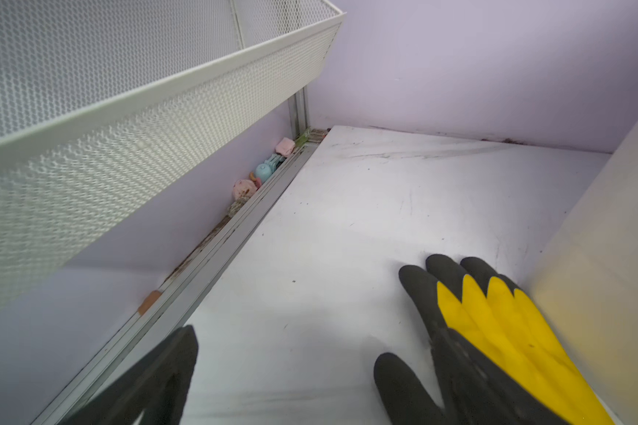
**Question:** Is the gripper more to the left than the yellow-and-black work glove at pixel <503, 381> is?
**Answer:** Yes

